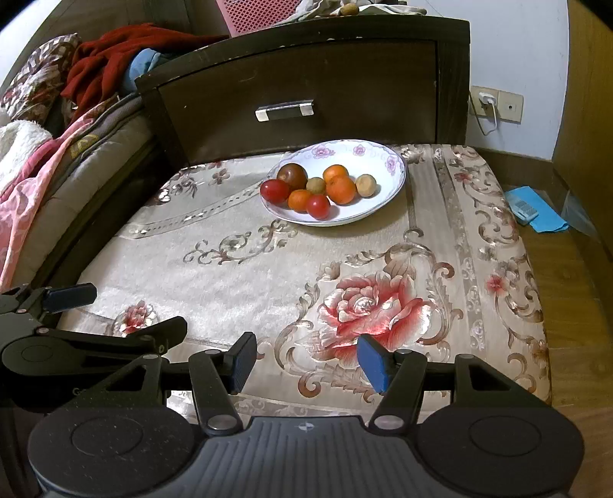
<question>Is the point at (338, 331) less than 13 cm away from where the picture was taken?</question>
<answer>no</answer>
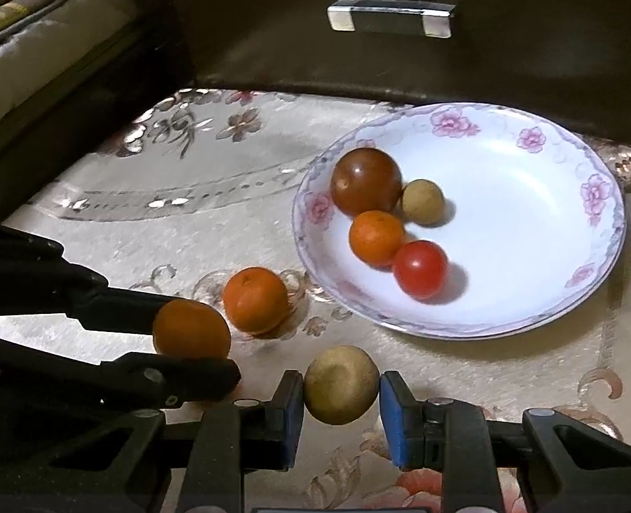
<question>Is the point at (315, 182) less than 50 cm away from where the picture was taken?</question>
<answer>yes</answer>
